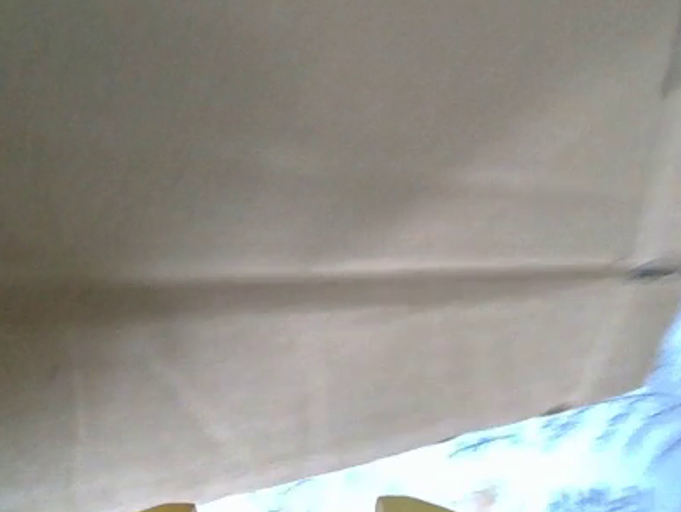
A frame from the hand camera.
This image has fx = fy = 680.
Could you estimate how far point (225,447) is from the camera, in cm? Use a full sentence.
In camera coordinates, point (225,447) has a depth of 13.1 centimetres.
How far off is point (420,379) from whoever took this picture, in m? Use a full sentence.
Point (420,379) is at a depth of 0.166 metres.
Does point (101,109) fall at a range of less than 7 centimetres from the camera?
No.
